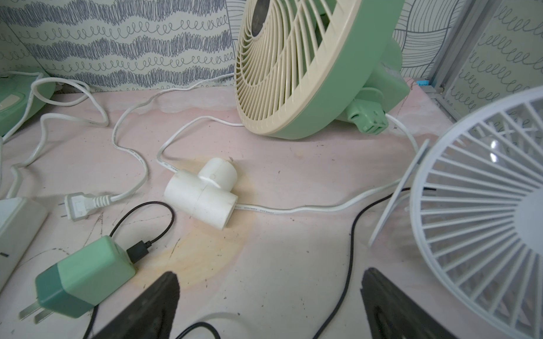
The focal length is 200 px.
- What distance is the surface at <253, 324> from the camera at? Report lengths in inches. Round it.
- 6 in
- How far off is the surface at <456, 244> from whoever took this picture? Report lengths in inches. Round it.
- 5 in
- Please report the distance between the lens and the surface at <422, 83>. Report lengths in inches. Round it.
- 16 in
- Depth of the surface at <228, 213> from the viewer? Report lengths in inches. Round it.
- 7 in
